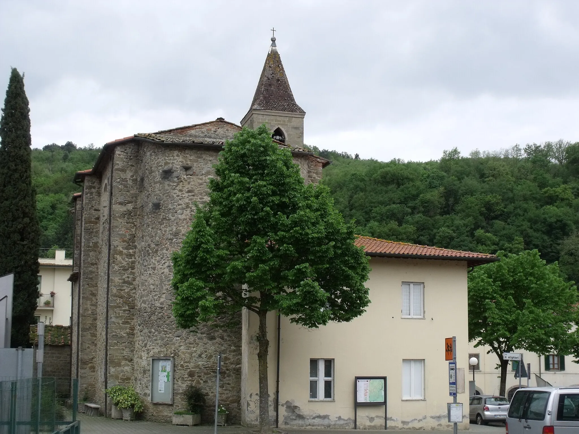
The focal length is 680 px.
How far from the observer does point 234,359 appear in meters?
22.7

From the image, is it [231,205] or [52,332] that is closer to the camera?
[231,205]

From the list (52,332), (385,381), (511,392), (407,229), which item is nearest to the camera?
(385,381)

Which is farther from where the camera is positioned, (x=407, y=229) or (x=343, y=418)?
(x=407, y=229)

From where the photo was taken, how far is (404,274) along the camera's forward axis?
22.5 metres

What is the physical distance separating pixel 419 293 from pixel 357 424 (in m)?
4.73

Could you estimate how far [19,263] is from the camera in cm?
2922

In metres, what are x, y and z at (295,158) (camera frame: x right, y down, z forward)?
(0.23, -2.18, 25.27)

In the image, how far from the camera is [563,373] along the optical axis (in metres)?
44.9

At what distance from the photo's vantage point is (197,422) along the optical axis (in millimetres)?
21656

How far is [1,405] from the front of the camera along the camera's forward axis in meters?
10.0

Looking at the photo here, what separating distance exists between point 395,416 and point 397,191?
50.4 metres

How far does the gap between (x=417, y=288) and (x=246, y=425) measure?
279 inches

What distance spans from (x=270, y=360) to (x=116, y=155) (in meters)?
9.69

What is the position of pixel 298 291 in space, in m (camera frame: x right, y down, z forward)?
(0.23, 1.90, 17.56)

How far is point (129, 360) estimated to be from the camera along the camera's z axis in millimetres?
24469

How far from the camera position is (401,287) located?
2242 cm

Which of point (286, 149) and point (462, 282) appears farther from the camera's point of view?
point (462, 282)

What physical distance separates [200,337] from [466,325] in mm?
8896

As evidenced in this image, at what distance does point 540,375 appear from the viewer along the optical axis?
146 ft

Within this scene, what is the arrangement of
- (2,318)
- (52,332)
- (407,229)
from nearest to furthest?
(2,318) → (52,332) → (407,229)

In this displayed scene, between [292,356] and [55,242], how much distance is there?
5801 centimetres

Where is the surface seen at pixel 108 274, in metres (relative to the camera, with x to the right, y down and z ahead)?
(-6.54, 2.09, 24.77)
